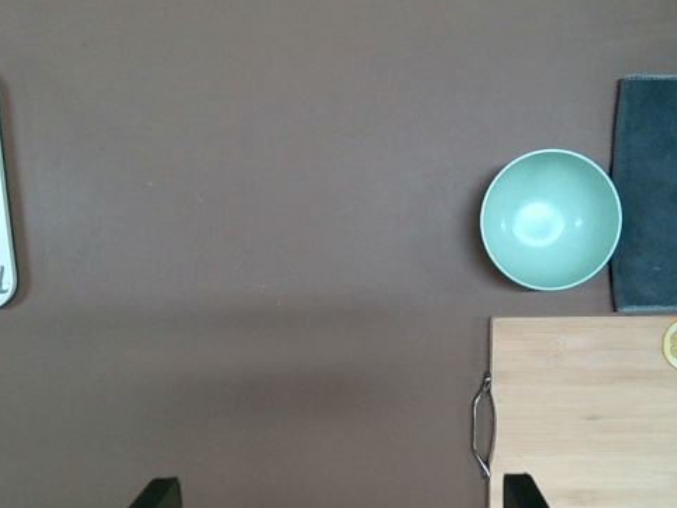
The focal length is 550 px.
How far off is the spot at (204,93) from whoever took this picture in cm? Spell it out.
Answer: Fifty-nine centimetres.
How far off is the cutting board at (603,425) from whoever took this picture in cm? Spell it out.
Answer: Fifty-four centimetres.
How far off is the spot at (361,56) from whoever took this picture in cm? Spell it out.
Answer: Fifty-seven centimetres.
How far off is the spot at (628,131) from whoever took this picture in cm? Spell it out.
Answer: Fifty-four centimetres.
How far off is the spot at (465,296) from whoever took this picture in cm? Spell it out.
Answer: Fifty-seven centimetres.
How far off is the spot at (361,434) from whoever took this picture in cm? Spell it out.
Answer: Fifty-eight centimetres.
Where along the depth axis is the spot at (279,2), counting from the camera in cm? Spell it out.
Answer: Fifty-eight centimetres.
